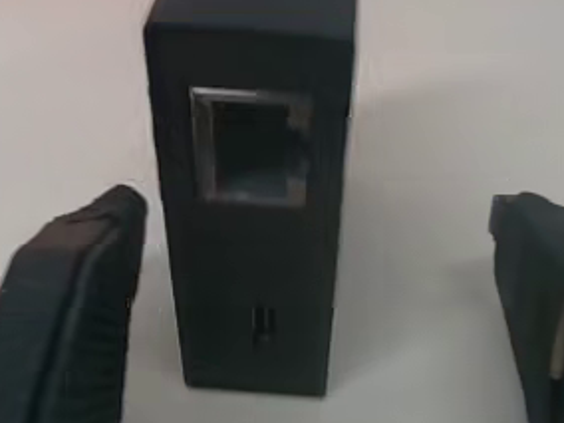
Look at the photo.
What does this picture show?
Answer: It shows a black rectangular object with a square window on a pale surface, between the two dark fingers of a gripper.
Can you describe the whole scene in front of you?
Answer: A black, box-shaped object with a square, glossy window near one end is on a plain, pale surface. My two dark gripper fingers are visible at the left and right edges, on either side of it. Nothing else is in view on the surface.
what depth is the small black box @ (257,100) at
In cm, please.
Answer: Around 7.8 cm
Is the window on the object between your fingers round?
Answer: No, the window is square.
